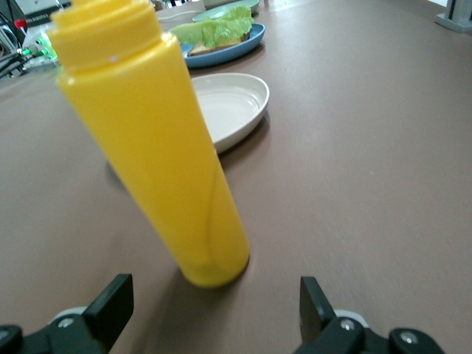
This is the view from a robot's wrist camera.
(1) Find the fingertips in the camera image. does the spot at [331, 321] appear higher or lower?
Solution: lower
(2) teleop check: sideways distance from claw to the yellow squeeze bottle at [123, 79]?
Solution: left by 0.027 m
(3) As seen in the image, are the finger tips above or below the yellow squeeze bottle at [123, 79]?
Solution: below
